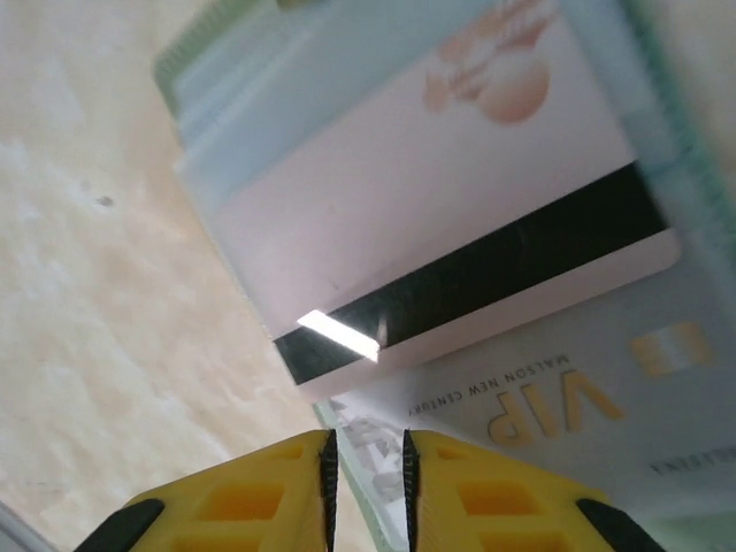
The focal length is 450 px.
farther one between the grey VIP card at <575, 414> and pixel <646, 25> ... the grey VIP card at <575, 414>
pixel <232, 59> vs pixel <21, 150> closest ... pixel <232, 59>
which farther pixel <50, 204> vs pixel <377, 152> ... pixel <50, 204>
